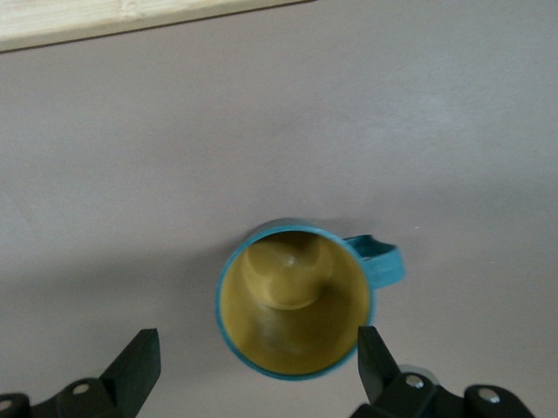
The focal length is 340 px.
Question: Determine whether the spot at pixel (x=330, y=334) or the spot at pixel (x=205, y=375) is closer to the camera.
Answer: the spot at pixel (x=330, y=334)

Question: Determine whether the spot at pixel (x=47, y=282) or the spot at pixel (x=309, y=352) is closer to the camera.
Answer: the spot at pixel (x=309, y=352)

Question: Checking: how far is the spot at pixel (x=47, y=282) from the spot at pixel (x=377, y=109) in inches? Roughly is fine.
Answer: 11in

